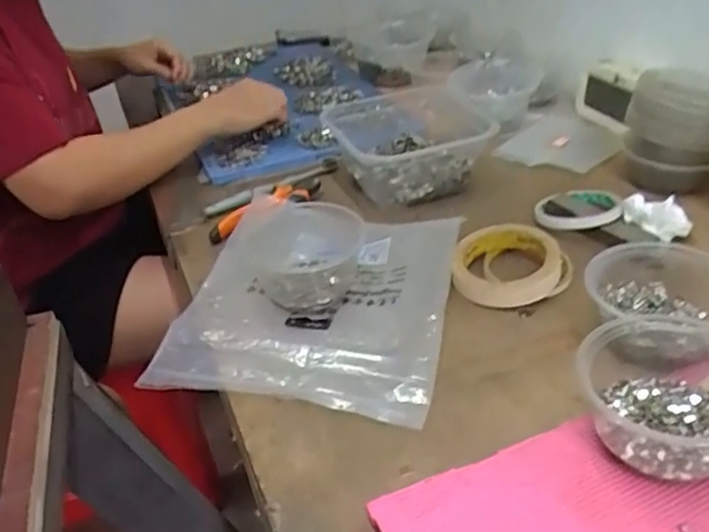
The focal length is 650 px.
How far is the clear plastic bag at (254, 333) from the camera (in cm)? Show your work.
Edge pixels: (167, 331), (437, 371)
Physical span ≈ 25.1 cm
Apparent span = √((437 − 167)² + (371 − 331)²) = 273 px
Depth = focal length × physical span ÷ apparent span = 650 × 25.1 ÷ 273 = 59.8 cm
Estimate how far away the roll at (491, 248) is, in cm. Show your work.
Edge pixels: (452, 264), (562, 264)
Physical span ≈ 10.3 cm
Apparent span = 562 − 452 = 110 px
Depth = focal length × physical span ÷ apparent span = 650 × 10.3 ÷ 110 = 60.9 cm
